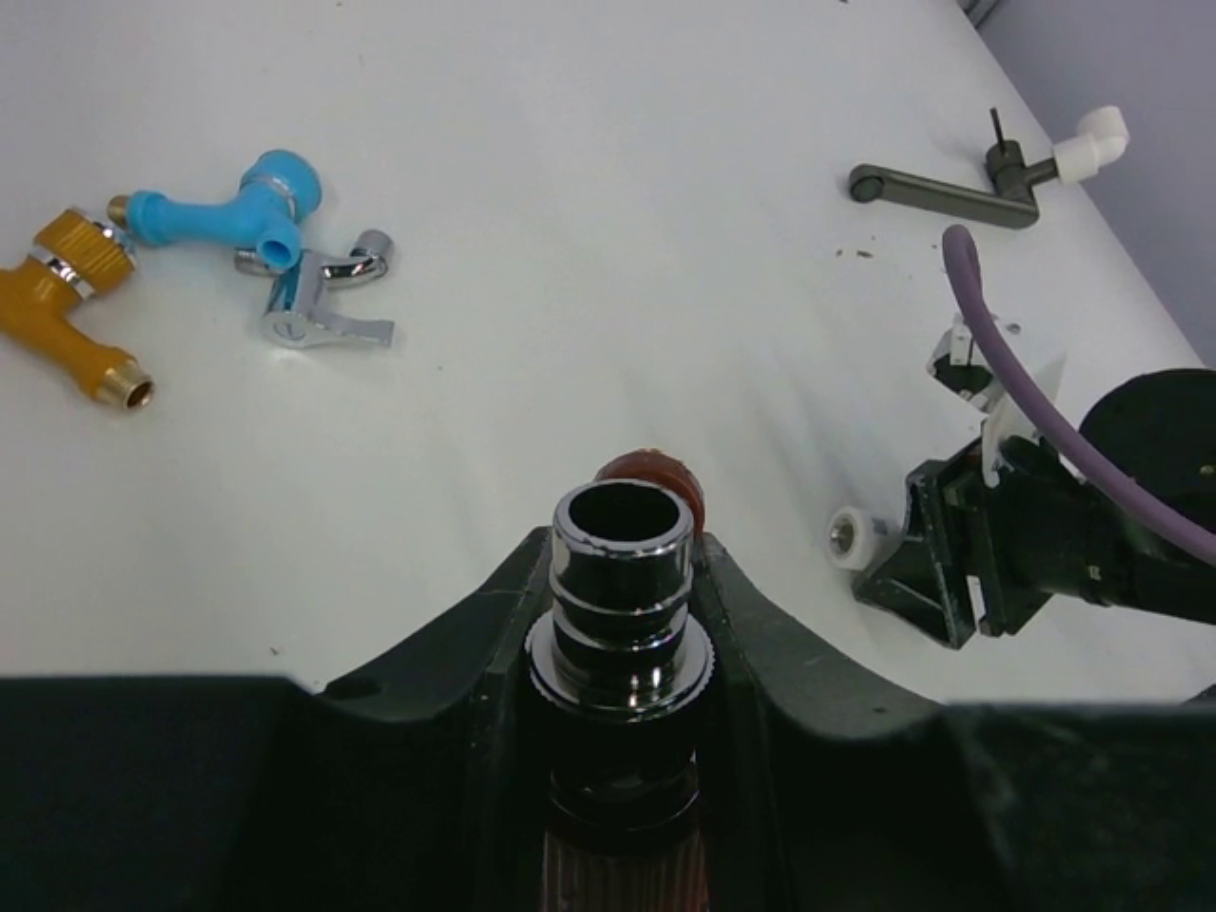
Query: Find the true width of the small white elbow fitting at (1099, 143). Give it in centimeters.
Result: 4 cm
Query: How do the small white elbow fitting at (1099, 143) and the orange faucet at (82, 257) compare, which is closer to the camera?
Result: The orange faucet.
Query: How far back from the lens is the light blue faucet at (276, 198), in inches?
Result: It's roughly 15 in from the lens.
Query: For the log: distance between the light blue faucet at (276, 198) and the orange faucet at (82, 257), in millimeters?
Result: Around 95 mm, point to point.
